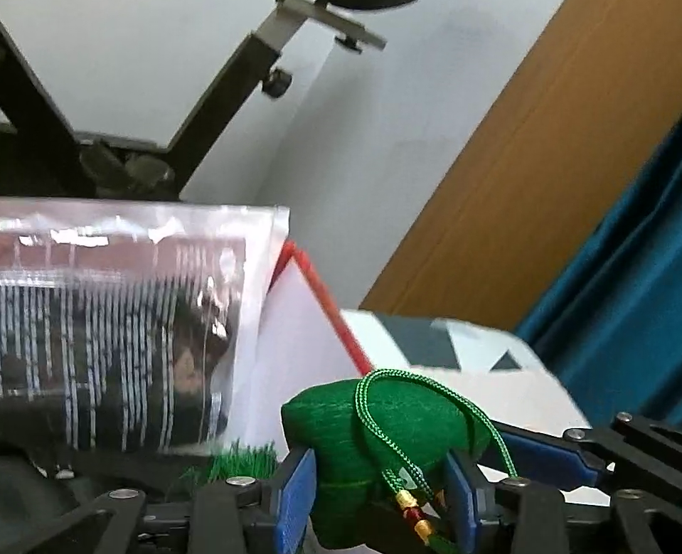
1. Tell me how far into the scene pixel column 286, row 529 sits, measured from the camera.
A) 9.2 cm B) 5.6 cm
A
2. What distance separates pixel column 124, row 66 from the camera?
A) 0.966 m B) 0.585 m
A
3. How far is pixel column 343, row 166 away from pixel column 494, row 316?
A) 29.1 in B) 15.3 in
B
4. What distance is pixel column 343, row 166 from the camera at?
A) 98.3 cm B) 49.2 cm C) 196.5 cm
A
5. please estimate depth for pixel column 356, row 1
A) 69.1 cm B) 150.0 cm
A
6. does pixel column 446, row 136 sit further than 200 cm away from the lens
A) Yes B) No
B
